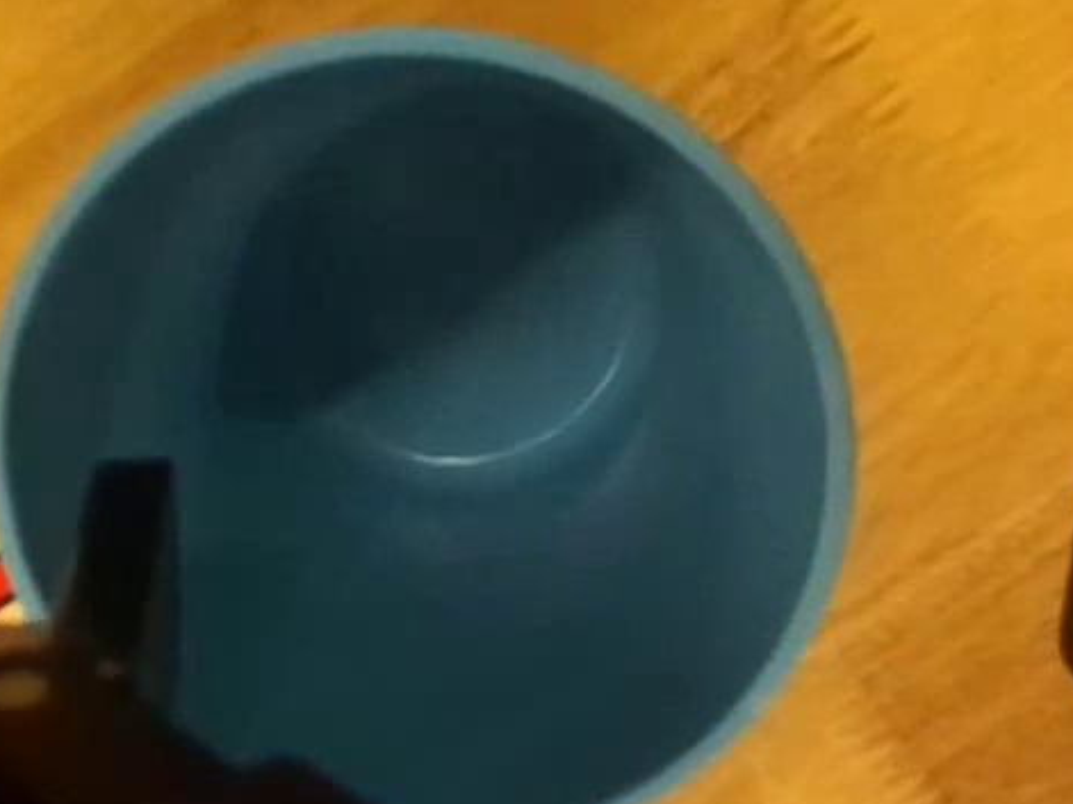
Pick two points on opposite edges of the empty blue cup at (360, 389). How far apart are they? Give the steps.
Actual span ~ 7.7 cm
Edges: (35, 242), (825, 601)
Apparent span = sqrt((825 - 35)**2 + (601 - 242)**2) = 868 px
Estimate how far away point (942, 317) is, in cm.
22.5
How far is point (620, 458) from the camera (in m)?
0.220
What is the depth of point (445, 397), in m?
0.233
